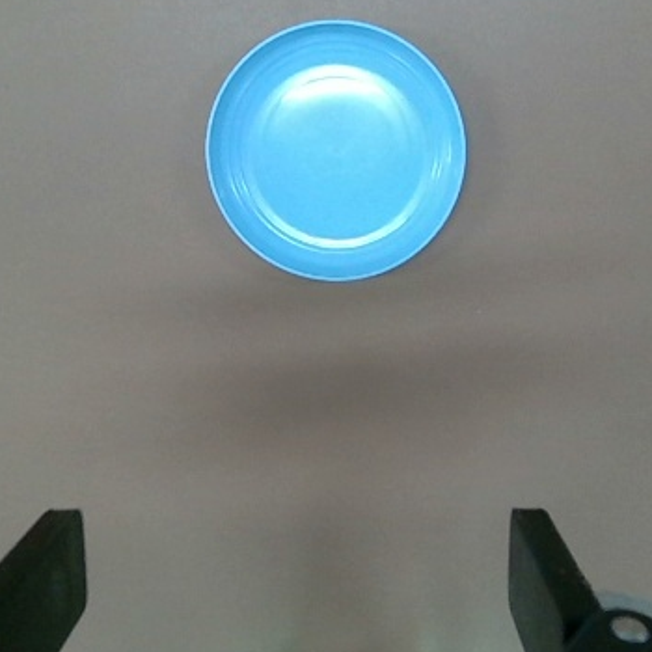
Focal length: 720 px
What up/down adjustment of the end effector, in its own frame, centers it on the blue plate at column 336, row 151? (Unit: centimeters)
Move the gripper 10.5 centimeters up.
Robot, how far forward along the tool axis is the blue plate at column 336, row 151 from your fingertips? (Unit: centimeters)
Around 41.4 centimeters forward.
